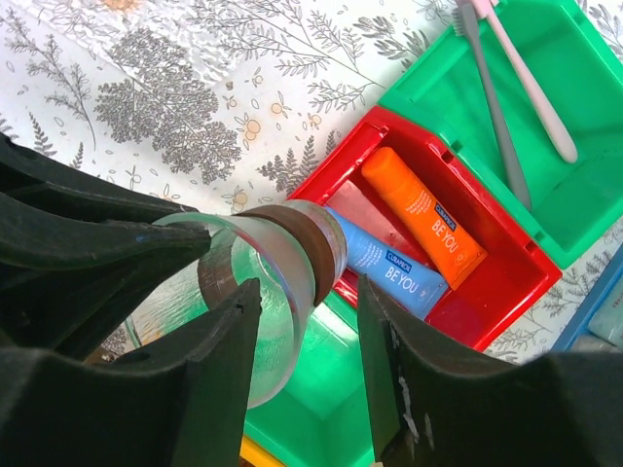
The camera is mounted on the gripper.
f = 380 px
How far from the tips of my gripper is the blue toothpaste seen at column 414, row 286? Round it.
8 in

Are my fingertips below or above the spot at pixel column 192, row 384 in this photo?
above

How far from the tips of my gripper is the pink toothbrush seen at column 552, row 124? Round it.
11 in

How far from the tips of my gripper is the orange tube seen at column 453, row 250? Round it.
8 in

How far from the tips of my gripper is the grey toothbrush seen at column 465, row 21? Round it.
9 in

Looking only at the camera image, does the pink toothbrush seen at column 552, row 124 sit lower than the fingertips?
no

